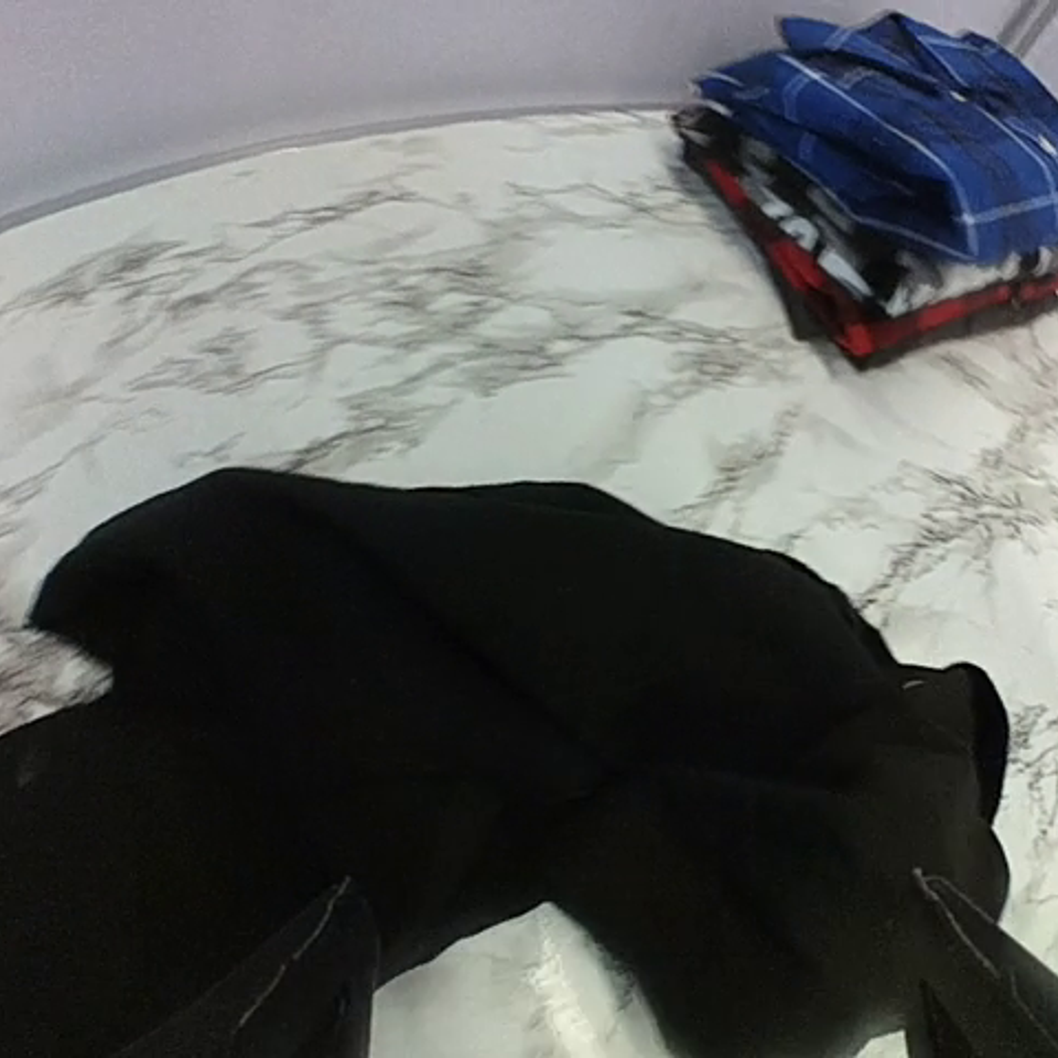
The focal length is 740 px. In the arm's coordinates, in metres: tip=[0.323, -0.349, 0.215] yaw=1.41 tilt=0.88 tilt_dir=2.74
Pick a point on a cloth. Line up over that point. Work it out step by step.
Cloth: at (920, 126)
Spot straight below the gripper: (508, 886)
Offset right in the picture ≈ 0.167 m
Offset up in the picture ≈ 0.329 m
Picture right, in the arm's axes = (cos(yaw), sin(yaw)) = (cos(1.41), sin(1.41)) = (0.160, 0.987)
Picture up, in the arm's axes = (-sin(yaw), cos(yaw)) = (-0.987, 0.160)
Move = offset right × picture right + offset up × picture up = 0.167 × (0.160, 0.987) + 0.329 × (-0.987, 0.160) = (-0.298, 0.217) m
New position = tip + move = (0.323, -0.349) + (-0.298, 0.217) = (0.025, -0.132) m
Length of the move = √((-0.298)² + 0.217²) = 0.369 m
Lined up before moving (within 0.02 m)? 0.369 ≥ 0.02, so no
